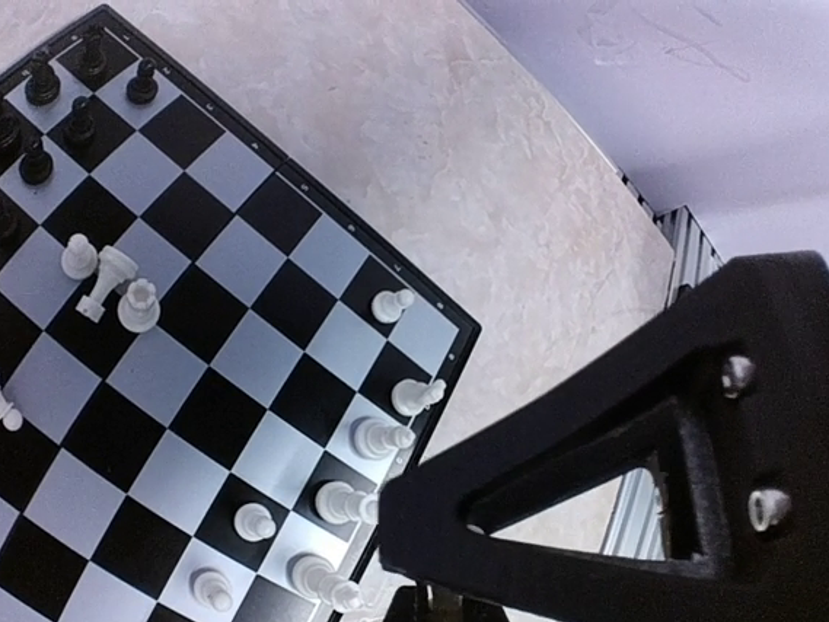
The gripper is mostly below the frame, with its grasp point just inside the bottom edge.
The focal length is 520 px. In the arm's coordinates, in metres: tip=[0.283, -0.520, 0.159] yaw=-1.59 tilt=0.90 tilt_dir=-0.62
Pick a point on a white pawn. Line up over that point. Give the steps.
White pawn: at (9, 414)
Where the gripper would land: (443, 605)
Error right in the picture: about -0.106 m
Error up in the picture: about 0.041 m
Picture right, in the arm's axes = (cos(yaw), sin(yaw)) = (cos(-1.59), sin(-1.59)) = (-0.019, -1.000)
Picture up, in the arm's axes = (-sin(yaw), cos(yaw)) = (1.000, -0.019)
Move = error right * picture right + error up * picture up = -0.106 * (-0.019, -1.000) + 0.041 * (1.000, -0.019) = (0.043, 0.105) m
Goal = tip + move = (0.283, -0.520) + (0.043, 0.105) = (0.326, -0.415) m
Distance to move = sqrt(0.043^2 + 0.105^2) = 0.113 m
Lined up before the move (within 0.02 m)? 0.113 >= 0.02, so no
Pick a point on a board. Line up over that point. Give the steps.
Board: at (194, 418)
Where the gripper would land: (443, 605)
Error right in the picture: about -0.029 m
Error up in the picture: about 0.048 m
Picture right, in the arm's axes = (cos(yaw), sin(yaw)) = (cos(-1.59), sin(-1.59)) = (-0.019, -1.000)
Picture up, in the arm's axes = (-sin(yaw), cos(yaw)) = (1.000, -0.019)
Move = error right * picture right + error up * picture up = -0.029 * (-0.019, -1.000) + 0.048 * (1.000, -0.019) = (0.049, 0.028) m
Goal = tip + move = (0.283, -0.520) + (0.049, 0.028) = (0.332, -0.492) m
Distance to move = sqrt(0.049^2 + 0.028^2) = 0.056 m
Lined up before the move (within 0.02 m)? 0.056 >= 0.02, so no
